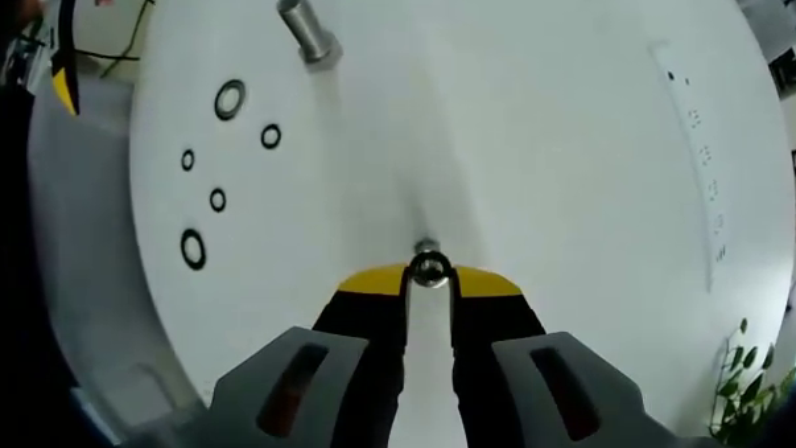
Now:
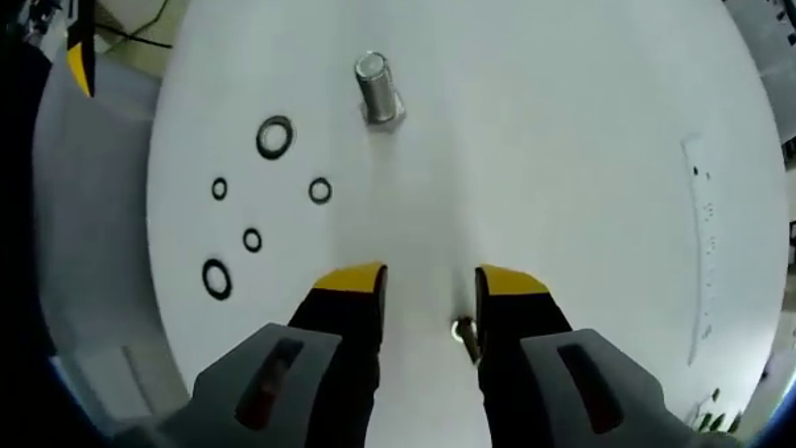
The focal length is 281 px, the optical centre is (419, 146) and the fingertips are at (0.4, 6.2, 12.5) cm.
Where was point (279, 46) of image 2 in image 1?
[230, 23]
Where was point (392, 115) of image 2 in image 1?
[328, 51]
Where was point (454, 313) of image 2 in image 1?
[417, 235]
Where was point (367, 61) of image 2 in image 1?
out of view
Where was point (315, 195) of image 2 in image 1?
[267, 141]
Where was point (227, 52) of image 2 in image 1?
[188, 40]
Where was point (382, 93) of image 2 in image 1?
[311, 29]
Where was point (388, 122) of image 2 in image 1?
[325, 58]
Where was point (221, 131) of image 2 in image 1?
[185, 108]
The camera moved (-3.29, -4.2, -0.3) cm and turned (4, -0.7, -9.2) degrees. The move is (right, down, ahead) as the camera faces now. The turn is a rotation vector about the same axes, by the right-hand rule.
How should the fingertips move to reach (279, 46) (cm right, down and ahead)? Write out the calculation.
In image 1: (230, 23)
Lens distortion: too large to triangulate
Estimated depth ≈ 22.2 cm
Right of the camera ≈ -12.8 cm
Down from the camera ≈ -9.1 cm
From the fingertips = (right, down, depth) - fingertips = (-12.8, -9.1, 22.2) - (0.4, 6.2, 12.5) = (-13.2, -15.3, 9.7) cm
Between the fingers? no
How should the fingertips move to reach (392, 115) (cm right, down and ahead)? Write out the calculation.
In image 1: (328, 51)
Lens distortion: too large to triangulate
Estimated depth ≈ 18.9 cm
Right of the camera = (x - centre x) * depth / focal length = (392 - 419) * 18.9 / 281 = -1.8 cm
Down from the camera = (y - centre y) * depth / focal length = (115 - 146) * 18.9 / 281 = -2.1 cm
From the fingertips = (right, down, depth) - fingertips = (-1.8, -2.1, 18.9) - (0.4, 6.2, 12.5) = (-2.2, -8.3, 6.4) cm
Between the fingers? no
